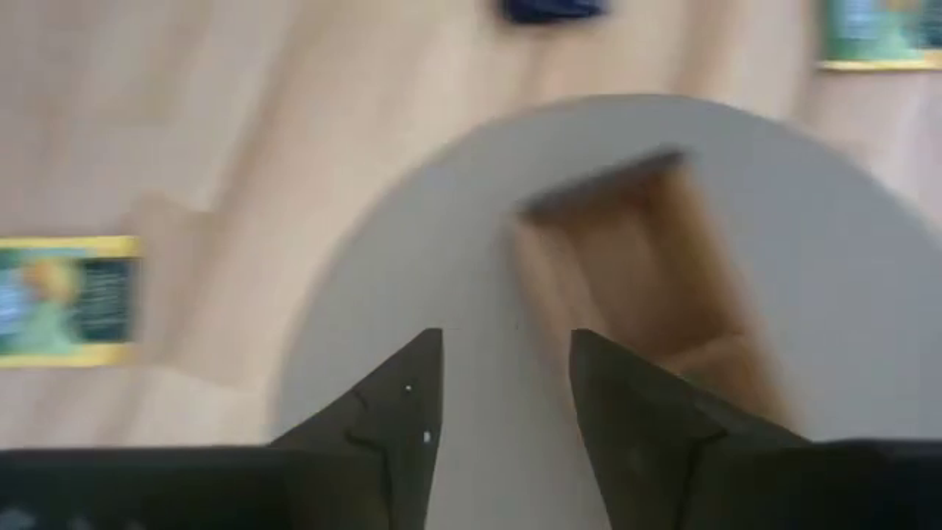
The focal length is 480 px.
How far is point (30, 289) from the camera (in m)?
0.24
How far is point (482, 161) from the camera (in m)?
0.25
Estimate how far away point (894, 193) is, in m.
0.25
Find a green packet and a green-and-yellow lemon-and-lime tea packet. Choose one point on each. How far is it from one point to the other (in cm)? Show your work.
Green packet: at (880, 36), depth ~ 25.8 cm
Green-and-yellow lemon-and-lime tea packet: at (66, 274), depth ~ 24.2 cm
Offset across the image ~ 45.0 cm
Depth offset = 25.8 - 24.2 = 1.6 cm
Distance = sqrt(offset across the image**2 + depth offset**2) = sqrt(45.0**2 + 1.6**2) = 45.0 cm
